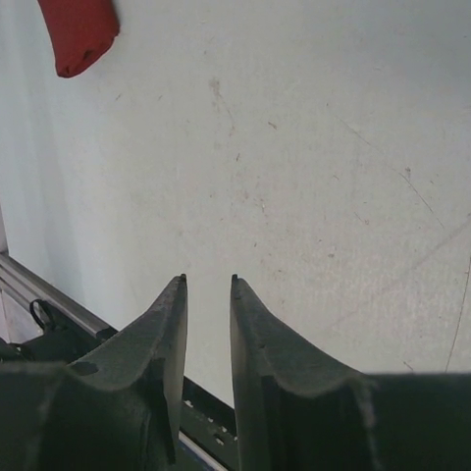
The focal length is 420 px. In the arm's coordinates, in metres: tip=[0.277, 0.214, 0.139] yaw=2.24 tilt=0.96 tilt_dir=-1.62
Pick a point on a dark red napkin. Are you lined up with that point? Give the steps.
Dark red napkin: at (82, 24)
Where the gripper would land if it went straight down: (378, 216)
Error right in the image ≈ -0.265 m
Error up in the image ≈ 0.121 m
Image right, in the arm's axes = (cos(yaw), sin(yaw)) = (cos(2.24), sin(2.24)) = (-0.620, 0.784)
Image up, in the arm's axes = (-sin(yaw), cos(yaw)) = (-0.784, -0.620)
Move = error right * image right + error up * image up = -0.265 * (-0.620, 0.784) + 0.121 * (-0.784, -0.620) = (0.069, -0.283) m
Goal = tip + move = (0.277, 0.214) + (0.069, -0.283) = (0.346, -0.069) m
Distance to move = sqrt(0.069^2 + (-0.283)^2) = 0.291 m
Lined up (within 0.02 m)? 0.291 >= 0.02, so no
